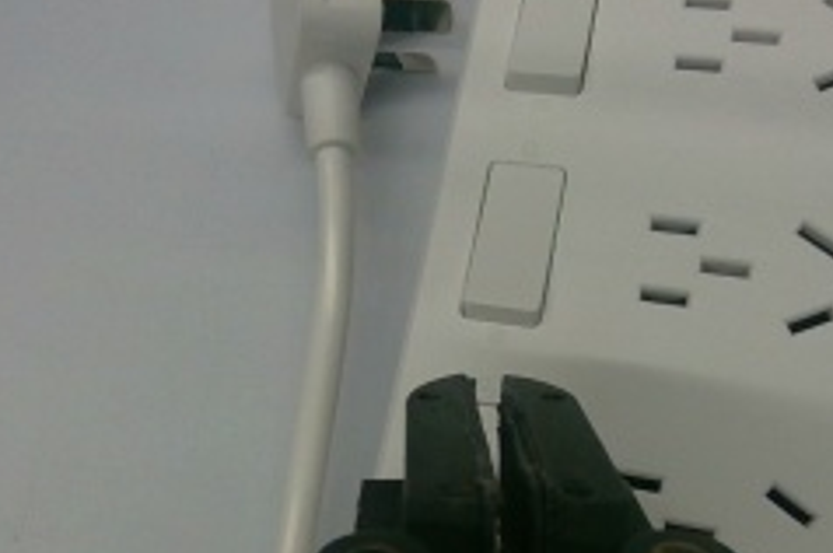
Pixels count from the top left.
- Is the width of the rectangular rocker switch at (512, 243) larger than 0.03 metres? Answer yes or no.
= No
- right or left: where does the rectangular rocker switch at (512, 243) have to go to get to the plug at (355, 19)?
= left
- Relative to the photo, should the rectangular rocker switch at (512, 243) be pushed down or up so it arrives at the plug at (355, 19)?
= up
